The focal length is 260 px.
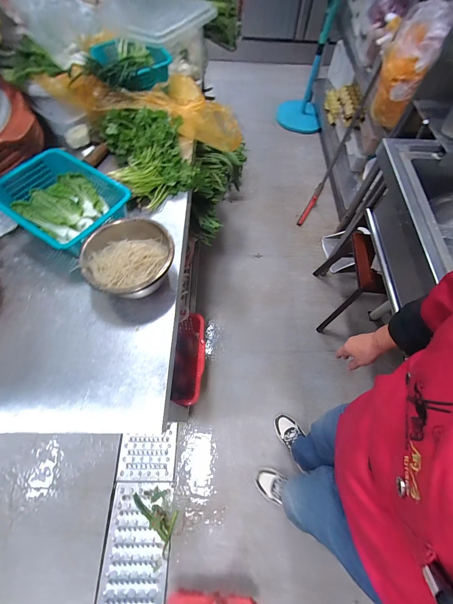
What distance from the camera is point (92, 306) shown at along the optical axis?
1.994ft

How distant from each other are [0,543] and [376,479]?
1478 mm

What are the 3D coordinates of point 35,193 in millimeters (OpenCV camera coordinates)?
(-455, -259, 633)

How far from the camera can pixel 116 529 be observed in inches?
42.59

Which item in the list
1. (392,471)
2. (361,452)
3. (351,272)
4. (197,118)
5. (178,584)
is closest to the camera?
(392,471)

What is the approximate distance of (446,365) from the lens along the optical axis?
0.739ft

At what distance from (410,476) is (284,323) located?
4.219 ft

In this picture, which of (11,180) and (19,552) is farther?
(19,552)

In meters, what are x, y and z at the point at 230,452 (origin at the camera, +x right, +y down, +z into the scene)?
(0.021, 0.689, 1.212)

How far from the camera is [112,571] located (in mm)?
1026

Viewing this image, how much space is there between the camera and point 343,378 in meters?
1.33

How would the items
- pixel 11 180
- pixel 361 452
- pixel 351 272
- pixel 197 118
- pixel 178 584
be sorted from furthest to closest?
pixel 351 272, pixel 178 584, pixel 197 118, pixel 11 180, pixel 361 452

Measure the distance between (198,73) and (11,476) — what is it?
1.79 metres

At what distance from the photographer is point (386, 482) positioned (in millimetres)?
299

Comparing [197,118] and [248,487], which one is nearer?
[197,118]

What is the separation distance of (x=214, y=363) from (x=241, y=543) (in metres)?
0.74

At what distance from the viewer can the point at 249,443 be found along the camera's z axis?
4.024 feet

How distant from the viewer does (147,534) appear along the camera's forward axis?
107.4 cm

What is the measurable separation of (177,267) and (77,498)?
3.751ft

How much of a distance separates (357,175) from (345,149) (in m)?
0.23

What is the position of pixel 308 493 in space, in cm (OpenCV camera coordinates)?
(19.1, 44.5, 61.4)

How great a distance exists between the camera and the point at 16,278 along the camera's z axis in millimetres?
617

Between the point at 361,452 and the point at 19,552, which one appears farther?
the point at 19,552
